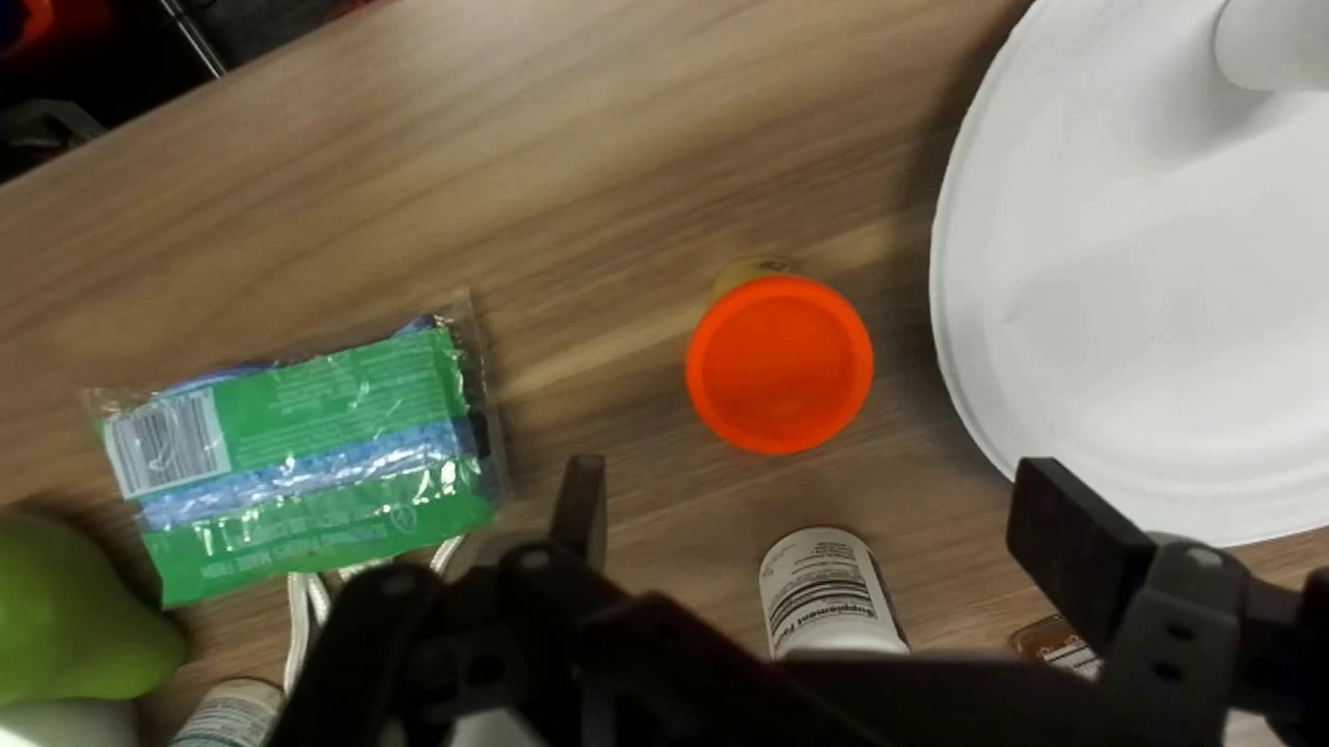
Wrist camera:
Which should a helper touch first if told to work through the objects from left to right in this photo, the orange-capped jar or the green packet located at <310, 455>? the green packet
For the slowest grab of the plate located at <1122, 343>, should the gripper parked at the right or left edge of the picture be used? left
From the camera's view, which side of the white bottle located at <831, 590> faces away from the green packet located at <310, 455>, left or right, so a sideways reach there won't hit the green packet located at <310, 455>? right
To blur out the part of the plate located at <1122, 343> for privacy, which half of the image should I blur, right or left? right
